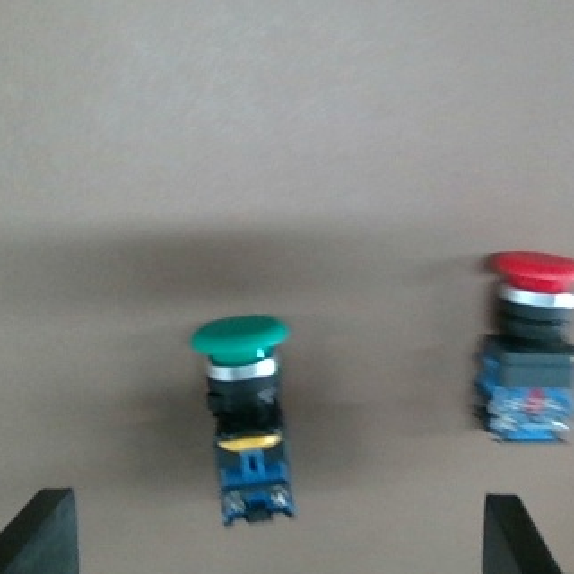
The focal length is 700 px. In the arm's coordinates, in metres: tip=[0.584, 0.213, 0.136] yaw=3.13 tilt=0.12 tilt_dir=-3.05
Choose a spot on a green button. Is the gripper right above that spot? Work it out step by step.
Green button: at (243, 411)
Going straight down, the gripper lands at: (267, 380)
Offset right in the image ≈ -0.010 m
Offset up in the image ≈ -0.012 m
Image right, in the arm's axes = (cos(yaw), sin(yaw)) = (cos(3.13), sin(3.13)) = (-1.000, 0.012)
Image up, in the arm's axes = (-sin(yaw), cos(yaw)) = (-0.012, -1.000)
Move = offset right · image right + offset up · image up = -0.010 · (-1.000, 0.012) + (-0.012) · (-0.012, -1.000) = (0.010, 0.012) m
Goal = tip + move = (0.584, 0.213) + (0.010, 0.012) = (0.594, 0.225) m
Distance to move = √(0.010² + 0.012²) = 0.016 m
Lined up (within 0.02 m)? 0.016 < 0.02, so yes
